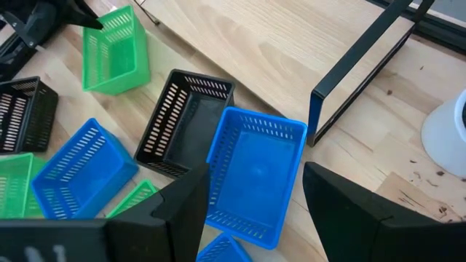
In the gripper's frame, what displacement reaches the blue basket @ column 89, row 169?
0.276 metres to the left, 0.159 metres down, 0.278 metres forward.
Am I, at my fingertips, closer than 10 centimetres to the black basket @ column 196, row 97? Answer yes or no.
No.
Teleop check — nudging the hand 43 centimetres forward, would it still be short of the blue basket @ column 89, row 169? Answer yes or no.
No.
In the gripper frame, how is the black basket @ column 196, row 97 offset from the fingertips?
0.079 metres to the left, 0.033 metres down, 0.313 metres forward.
